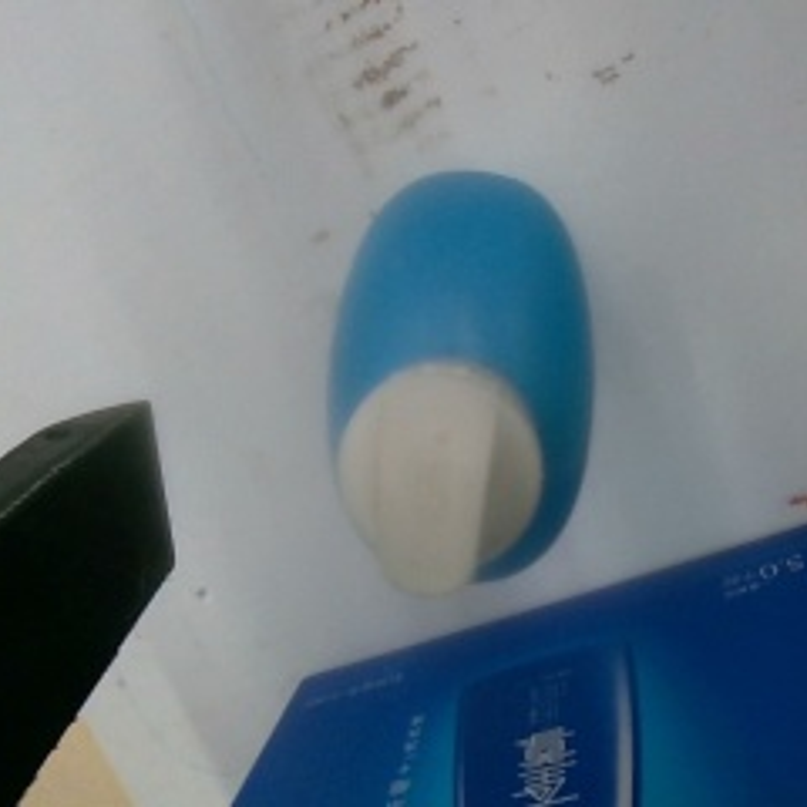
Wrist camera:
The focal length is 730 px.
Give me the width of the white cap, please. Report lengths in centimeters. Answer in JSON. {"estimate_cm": 3.1}
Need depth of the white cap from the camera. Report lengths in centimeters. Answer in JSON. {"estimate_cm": 10.9}
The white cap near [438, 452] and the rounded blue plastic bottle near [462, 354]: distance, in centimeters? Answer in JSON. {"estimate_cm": 2.3}
